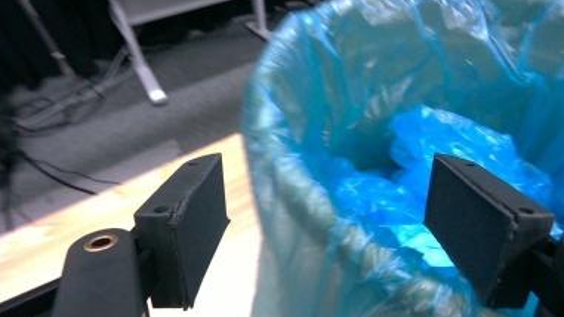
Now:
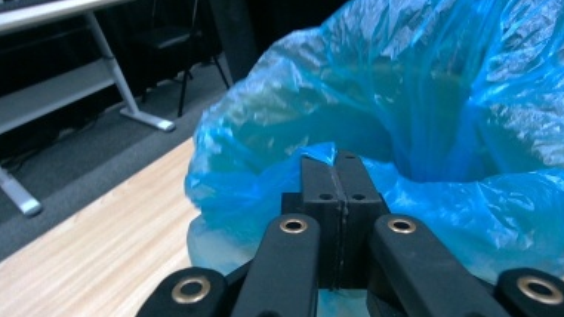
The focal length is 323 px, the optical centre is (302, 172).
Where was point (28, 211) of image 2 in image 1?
[156, 100]
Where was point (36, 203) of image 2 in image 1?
[163, 95]
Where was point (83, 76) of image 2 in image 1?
out of view
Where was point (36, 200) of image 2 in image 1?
[163, 92]
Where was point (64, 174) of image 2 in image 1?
[188, 73]
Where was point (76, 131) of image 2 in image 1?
[204, 34]
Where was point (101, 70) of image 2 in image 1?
out of view
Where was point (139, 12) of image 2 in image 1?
out of view
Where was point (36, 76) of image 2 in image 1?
out of view
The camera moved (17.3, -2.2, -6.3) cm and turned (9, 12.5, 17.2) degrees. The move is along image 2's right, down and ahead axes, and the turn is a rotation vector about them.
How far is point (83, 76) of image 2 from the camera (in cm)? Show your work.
In image 1: out of view, so can't triangulate
Depth by eye ≈ 182.0 cm
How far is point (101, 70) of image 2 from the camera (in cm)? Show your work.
In image 1: out of view, so can't triangulate
Depth by eye ≈ 189.0 cm
